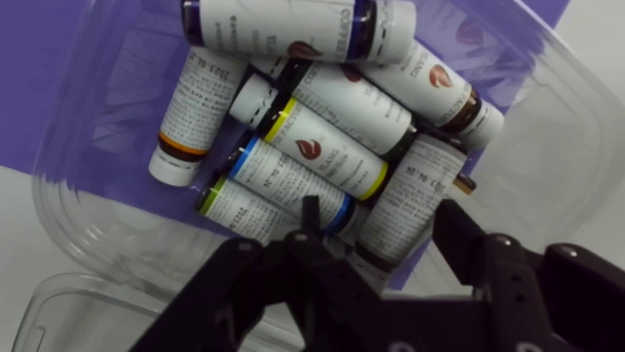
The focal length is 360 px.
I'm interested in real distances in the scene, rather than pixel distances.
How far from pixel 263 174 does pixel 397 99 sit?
6.7 centimetres

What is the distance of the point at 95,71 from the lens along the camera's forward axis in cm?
16.4

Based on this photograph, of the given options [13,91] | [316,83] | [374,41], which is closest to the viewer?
[374,41]

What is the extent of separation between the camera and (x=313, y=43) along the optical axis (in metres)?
0.12

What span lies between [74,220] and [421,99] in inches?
7.38

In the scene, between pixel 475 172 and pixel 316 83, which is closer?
pixel 316 83

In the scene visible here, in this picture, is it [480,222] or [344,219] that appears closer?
[344,219]

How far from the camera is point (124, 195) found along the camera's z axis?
18.8cm

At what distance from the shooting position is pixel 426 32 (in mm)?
158

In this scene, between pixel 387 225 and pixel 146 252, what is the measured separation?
13.6cm

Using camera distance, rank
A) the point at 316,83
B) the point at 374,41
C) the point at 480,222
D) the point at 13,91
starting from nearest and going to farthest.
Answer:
the point at 374,41 < the point at 316,83 < the point at 13,91 < the point at 480,222

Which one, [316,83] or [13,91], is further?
[13,91]

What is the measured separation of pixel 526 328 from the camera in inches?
2.95

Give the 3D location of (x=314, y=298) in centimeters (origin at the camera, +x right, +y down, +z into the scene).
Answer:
(0.0, 3.3, 9.8)

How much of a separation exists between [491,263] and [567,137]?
0.12 metres

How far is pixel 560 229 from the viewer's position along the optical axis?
0.21 metres

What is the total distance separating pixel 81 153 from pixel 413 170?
161 millimetres

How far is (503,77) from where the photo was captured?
0.17 meters

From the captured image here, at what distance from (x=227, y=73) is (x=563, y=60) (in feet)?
0.51

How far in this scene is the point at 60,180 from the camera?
0.18 metres

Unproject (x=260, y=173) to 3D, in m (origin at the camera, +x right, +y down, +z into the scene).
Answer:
(-0.024, -0.002, 0.160)

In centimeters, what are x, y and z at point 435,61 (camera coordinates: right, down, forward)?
(5.0, -4.9, 15.0)

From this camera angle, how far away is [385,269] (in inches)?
6.38
